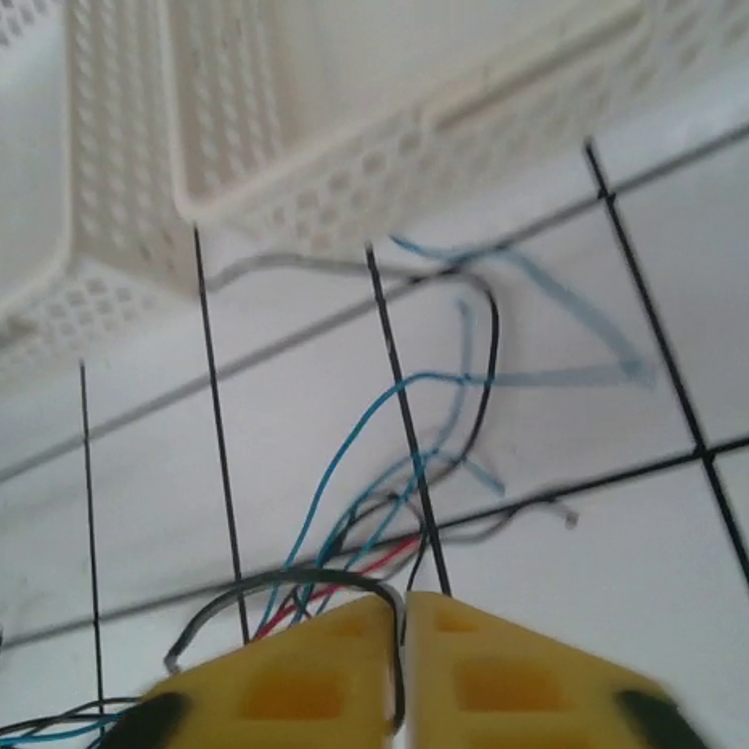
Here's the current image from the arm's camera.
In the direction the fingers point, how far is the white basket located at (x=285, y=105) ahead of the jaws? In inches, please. 10.7 in
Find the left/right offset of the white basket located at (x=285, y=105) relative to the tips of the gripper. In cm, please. 5.3 cm to the left
